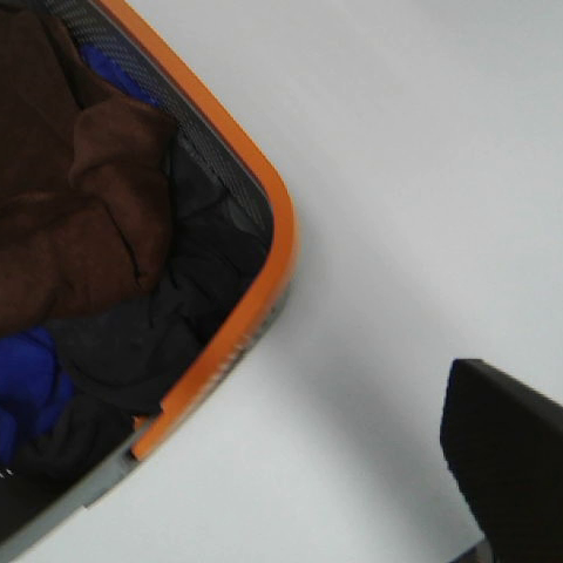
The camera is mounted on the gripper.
Approach-axis distance from fingertips to the towel at <17, 176>, please.
Answer:
337mm
How far does the blue cloth at <21, 375> sit from the gripper fingertips?
Answer:
329mm
Lateral shift needed to align the end effector with the towel at <17, 176>?
Answer:
left: 145mm
